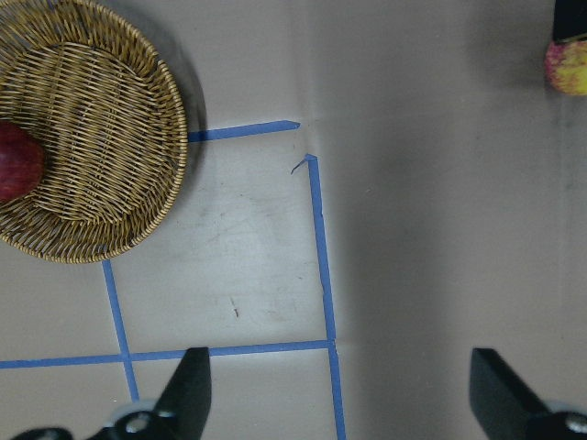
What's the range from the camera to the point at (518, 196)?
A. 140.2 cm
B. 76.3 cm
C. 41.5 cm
C.
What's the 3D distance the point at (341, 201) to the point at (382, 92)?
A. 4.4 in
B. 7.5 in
A.
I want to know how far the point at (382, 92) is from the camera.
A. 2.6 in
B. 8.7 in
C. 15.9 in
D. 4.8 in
C.
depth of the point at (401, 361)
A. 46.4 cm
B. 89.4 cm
A.
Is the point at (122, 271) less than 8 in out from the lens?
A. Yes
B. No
B.
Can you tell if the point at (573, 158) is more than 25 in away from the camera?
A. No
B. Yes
A.
